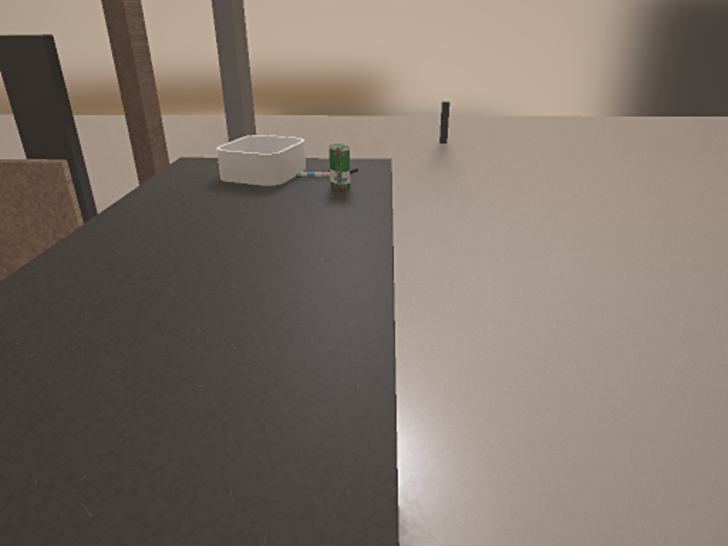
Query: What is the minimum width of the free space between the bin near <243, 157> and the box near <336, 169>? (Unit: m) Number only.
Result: 0.107
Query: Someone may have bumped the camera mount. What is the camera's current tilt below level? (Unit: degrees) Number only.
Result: 27
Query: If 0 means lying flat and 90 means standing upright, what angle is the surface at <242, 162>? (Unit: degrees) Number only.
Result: 90
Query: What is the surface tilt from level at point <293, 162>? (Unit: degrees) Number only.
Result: 90
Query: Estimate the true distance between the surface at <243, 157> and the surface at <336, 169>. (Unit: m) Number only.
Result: 0.206
